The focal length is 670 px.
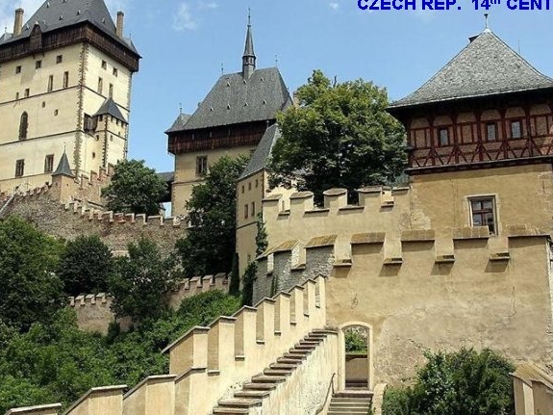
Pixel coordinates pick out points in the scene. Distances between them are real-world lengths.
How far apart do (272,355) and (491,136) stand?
12105 mm

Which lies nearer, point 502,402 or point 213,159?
point 502,402

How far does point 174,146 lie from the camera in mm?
50621

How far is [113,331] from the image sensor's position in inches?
1307

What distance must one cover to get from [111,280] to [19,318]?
4.62m

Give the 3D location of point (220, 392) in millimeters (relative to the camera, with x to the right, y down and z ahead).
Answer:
(-884, 2927, 10561)

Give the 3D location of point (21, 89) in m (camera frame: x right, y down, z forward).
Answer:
(-23.04, -10.68, 61.20)

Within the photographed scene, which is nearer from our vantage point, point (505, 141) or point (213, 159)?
point (505, 141)

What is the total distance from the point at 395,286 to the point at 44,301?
21735mm

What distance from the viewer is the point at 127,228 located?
4173 cm

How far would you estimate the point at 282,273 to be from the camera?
68.8ft

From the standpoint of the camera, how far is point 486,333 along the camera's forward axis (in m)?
16.6

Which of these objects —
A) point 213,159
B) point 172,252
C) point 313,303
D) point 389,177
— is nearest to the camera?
point 313,303

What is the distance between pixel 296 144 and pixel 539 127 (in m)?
10.4

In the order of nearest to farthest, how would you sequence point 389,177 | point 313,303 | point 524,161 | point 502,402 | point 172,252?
1. point 502,402
2. point 313,303
3. point 524,161
4. point 389,177
5. point 172,252

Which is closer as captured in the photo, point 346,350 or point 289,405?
point 289,405

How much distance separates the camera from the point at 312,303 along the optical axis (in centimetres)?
1655

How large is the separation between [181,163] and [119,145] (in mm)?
11425

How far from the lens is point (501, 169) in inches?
840

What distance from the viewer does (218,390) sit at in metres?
10.5

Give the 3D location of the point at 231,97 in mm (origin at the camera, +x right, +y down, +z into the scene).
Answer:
(-3458, -8383, 51682)

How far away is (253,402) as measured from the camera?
1049 centimetres

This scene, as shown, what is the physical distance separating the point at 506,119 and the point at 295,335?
10.9m
